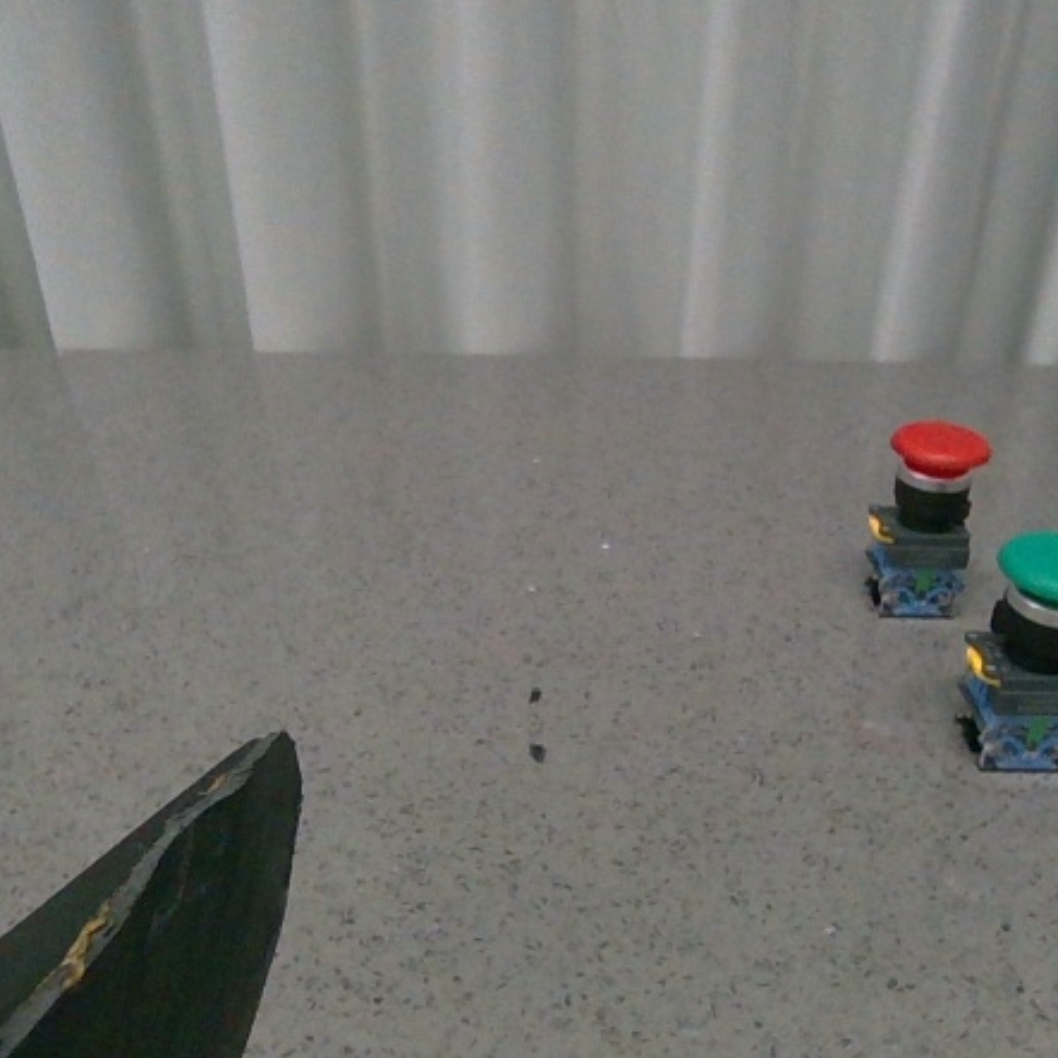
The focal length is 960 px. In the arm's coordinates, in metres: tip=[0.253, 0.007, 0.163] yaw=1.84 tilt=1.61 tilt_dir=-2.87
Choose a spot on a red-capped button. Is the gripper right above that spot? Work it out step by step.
Red-capped button: at (939, 451)
Spot straight below the gripper: below the picture
Error right in the picture ≈ 0.128 m
Error up in the picture ≈ 0.268 m
Picture right, in the arm's axes = (cos(yaw), sin(yaw)) = (cos(1.84), sin(1.84)) = (-0.266, 0.964)
Picture up, in the arm's axes = (-sin(yaw), cos(yaw)) = (-0.964, -0.266)
Move = error right * picture right + error up * picture up = 0.128 * (-0.266, 0.964) + 0.268 * (-0.964, -0.266) = (-0.292, 0.052) m
Goal = tip + move = (0.253, 0.007) + (-0.292, 0.052) = (-0.039, 0.059) m
Length of the move = sqrt((-0.292)^2 + 0.052^2) = 0.297 m
Lined up (within 0.02 m)? 0.297 >= 0.02, so no
